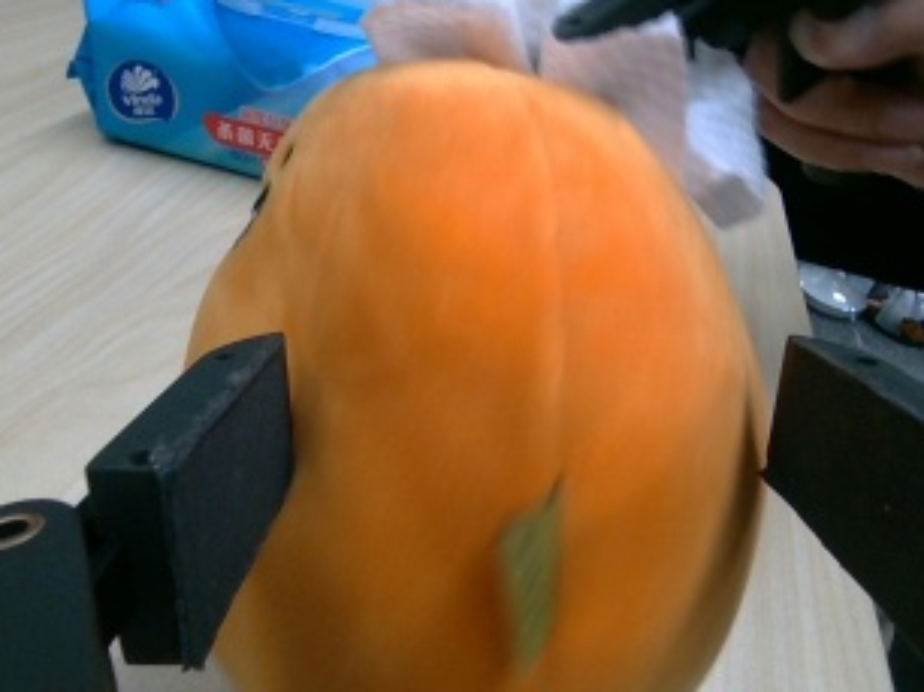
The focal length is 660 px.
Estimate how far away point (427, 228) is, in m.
0.083
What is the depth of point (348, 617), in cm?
8.6
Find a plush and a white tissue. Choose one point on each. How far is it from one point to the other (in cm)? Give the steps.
Plush: pixel (472, 258), depth ≈ 8.2 cm
White tissue: pixel (702, 128), depth ≈ 14.4 cm
Offset in the image plane ≈ 6.2 cm
Depth offset = 14.4 − 8.2 = 6.2 cm
Distance = √(offset in the image plane² + depth offset²) = √(6.2² + 6.2²) = 8.8 cm
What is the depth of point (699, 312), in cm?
9.0
